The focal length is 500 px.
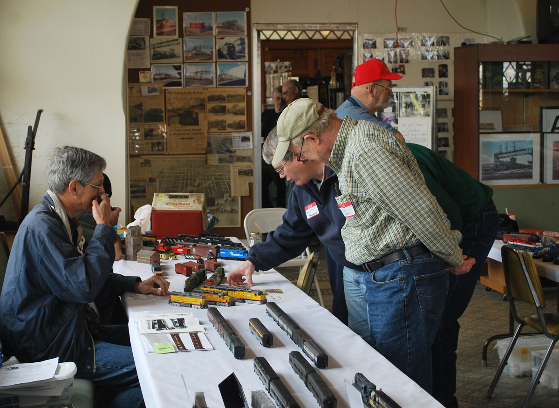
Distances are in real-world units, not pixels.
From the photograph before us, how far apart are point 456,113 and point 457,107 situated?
84mm

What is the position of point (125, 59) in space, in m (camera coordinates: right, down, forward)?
(-1.51, -1.42, 4.94)

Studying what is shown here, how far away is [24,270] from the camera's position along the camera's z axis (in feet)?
6.56

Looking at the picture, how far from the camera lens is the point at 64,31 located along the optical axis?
481 cm

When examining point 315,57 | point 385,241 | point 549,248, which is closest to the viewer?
point 385,241

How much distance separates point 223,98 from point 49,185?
470cm

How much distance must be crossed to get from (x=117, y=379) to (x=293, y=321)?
819 mm

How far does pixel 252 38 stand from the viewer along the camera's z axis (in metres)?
6.68

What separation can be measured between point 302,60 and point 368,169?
735cm

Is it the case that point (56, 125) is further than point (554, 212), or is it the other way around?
point (554, 212)

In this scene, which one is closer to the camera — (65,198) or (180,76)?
(65,198)

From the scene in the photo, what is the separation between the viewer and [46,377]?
4.94 feet

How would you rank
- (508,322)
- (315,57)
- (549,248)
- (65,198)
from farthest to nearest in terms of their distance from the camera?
(315,57), (508,322), (549,248), (65,198)

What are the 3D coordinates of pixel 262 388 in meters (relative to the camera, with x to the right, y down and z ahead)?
(-0.05, 0.49, 1.34)

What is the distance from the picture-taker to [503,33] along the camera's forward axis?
679 cm

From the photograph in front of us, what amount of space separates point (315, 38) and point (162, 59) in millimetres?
2855

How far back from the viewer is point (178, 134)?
679 cm

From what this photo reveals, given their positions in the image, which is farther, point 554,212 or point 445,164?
point 554,212

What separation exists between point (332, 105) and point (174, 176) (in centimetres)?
281

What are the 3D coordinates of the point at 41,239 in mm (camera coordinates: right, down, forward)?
(-954, 143, 2023)

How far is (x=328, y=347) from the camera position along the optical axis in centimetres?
163

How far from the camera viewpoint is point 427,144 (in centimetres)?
643

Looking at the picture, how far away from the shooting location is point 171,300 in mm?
2129
